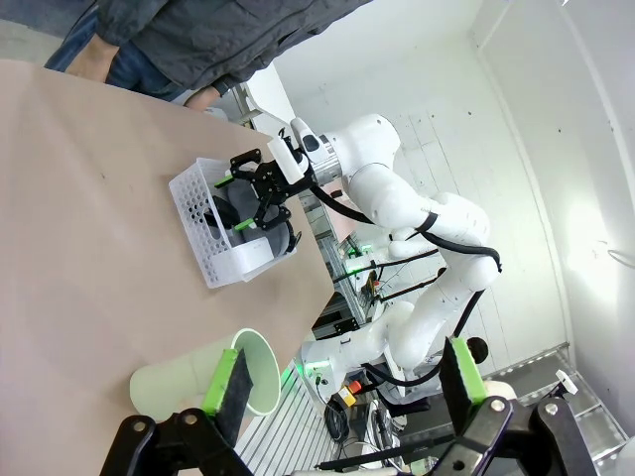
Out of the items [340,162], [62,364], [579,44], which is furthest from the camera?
[579,44]

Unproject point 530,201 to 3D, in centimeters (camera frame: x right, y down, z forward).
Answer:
(198.0, -38.8, 293.2)

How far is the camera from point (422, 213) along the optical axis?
0.577m

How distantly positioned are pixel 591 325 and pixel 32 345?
11.562 ft

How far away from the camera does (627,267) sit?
1705 mm

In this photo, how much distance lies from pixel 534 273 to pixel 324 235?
2.264 metres

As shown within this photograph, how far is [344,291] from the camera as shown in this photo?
6.792ft

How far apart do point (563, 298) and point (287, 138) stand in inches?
137.84

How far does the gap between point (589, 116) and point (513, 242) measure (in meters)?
1.656

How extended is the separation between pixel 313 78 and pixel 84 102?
2984mm

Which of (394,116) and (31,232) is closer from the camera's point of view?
(31,232)

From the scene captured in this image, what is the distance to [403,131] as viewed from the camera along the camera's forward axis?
3142 millimetres

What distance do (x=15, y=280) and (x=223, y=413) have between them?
11.86 inches

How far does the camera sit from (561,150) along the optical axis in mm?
2132

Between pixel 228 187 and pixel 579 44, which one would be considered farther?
pixel 579 44

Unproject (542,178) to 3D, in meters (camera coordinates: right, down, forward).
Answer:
(1.935, -0.564, 2.646)

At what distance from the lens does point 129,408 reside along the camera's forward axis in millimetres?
336

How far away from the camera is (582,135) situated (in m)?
1.761

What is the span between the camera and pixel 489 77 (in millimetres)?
2781

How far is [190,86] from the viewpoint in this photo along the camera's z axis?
71.1 cm

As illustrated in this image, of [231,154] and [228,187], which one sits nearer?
[228,187]

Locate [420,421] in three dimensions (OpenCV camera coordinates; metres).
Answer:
(1.035, 1.796, 3.219)

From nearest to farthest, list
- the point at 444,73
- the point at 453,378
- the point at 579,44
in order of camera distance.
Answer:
1. the point at 453,378
2. the point at 579,44
3. the point at 444,73
